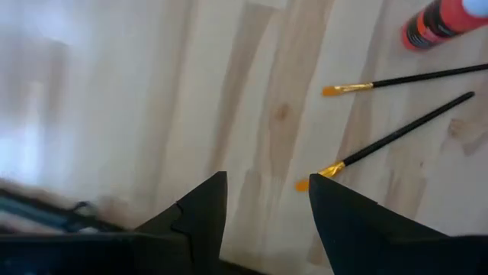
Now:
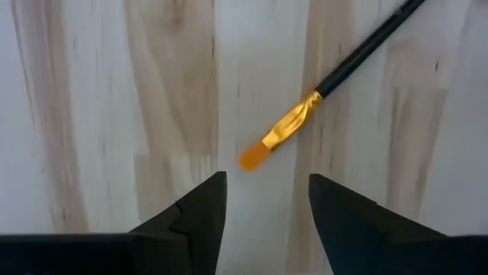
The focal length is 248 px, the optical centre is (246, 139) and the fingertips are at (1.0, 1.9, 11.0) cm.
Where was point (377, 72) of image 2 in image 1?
[381, 160]
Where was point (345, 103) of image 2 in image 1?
[358, 172]
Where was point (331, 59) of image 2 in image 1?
[354, 148]
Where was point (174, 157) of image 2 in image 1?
[264, 175]
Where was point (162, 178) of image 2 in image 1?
[256, 184]
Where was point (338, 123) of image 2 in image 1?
[352, 181]
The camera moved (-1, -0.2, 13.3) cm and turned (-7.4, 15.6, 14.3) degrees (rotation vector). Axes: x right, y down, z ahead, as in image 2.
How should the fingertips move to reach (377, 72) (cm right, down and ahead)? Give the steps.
Same point in image 1: (381, 160)
Lens distortion: small
Corrected for the turn = (381, 160) rotated by (7.4, -15.6, -14.3) degrees = (301, 105)
Shift in x = 301 - 377 = -76 px
Pixels from centre = 301 - 246 = 55 px
Depth = (focal length * move right - pixels from centre * move ahead) / shift = (248 * (-1) - 55 * 13.3) / (-76) = (-248 - 731.5) / (-76) = -979.5 / (-76) = 12.9 cm
Right of the camera = (x - centre x) * depth / focal length = (377 - 246) * 12.9 / 248 = 6.8 cm
Down from the camera = (y - centre y) * depth / focal length = (72 - 139) * 12.9 / 248 = -3.5 cm
Offset = (right, down, depth) - fingertips = (6.8, -3.5, 12.9) - (1.0, 1.9, 11.0) = (5.8, -5.4, 1.9) cm
Between the fingers? no
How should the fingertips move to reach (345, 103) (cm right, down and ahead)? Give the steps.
Same point in image 1: (358, 172)
Lens distortion: small
Corrected for the turn = (358, 172) rotated by (7.4, -15.6, -14.3) degrees = (285, 120)
Shift in x = 285 - 345 = -60 px
Pixels from centre = 285 - 246 = 39 px
Depth = (focal length * move right - pixels from centre * move ahead) / shift = (248 * (-1) - 39 * 13.3) / (-60) = (-248 - 518.7) / (-60) = -766.7 / (-60) = 12.8 cm
Right of the camera = (x - centre x) * depth / focal length = (345 - 246) * 12.8 / 248 = 5.1 cm
Down from the camera = (y - centre y) * depth / focal length = (103 - 139) * 12.8 / 248 = -1.9 cm
Offset = (right, down, depth) - fingertips = (5.1, -1.9, 12.8) - (1.0, 1.9, 11.0) = (4.1, -3.8, 1.8) cm
Between the fingers? no
